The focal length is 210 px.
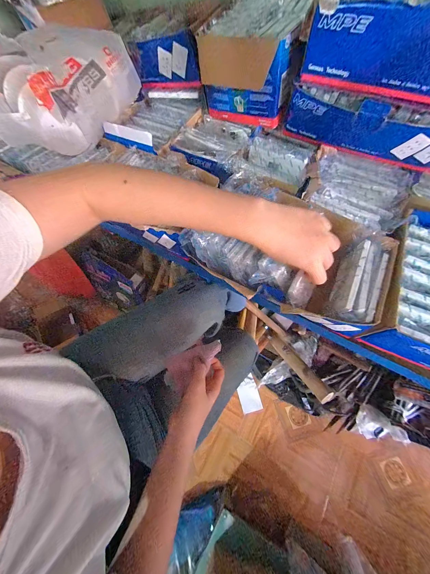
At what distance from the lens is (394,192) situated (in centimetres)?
37.1

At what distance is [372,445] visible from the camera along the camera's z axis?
0.886 meters

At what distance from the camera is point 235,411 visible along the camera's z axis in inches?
37.04

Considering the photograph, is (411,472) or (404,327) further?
(411,472)

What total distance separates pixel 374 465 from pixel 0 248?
1.292m

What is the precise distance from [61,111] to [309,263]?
0.477 metres

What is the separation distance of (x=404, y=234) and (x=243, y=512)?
0.974 metres

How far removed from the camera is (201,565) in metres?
0.648

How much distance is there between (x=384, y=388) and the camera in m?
0.715

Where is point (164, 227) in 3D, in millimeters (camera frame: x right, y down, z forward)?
(-85, -99, 359)

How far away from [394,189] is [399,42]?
7.49 inches

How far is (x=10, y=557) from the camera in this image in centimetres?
13.9

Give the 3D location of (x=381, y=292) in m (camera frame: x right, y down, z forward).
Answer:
(0.235, 0.007, 0.302)

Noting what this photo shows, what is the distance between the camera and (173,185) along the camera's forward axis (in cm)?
25.0

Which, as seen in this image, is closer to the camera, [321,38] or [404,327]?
[404,327]

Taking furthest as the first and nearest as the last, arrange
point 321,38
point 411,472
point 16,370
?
point 411,472 > point 321,38 > point 16,370

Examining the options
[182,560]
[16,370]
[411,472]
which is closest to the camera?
[16,370]

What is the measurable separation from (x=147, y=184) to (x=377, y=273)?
0.337 meters

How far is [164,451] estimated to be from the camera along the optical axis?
12.94 inches

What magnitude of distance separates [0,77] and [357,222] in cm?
68.6

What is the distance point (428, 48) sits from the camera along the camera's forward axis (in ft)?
0.911

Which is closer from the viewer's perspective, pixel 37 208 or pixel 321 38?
pixel 37 208

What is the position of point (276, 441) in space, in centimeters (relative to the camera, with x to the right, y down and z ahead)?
(26.5, 67.0, 92.9)
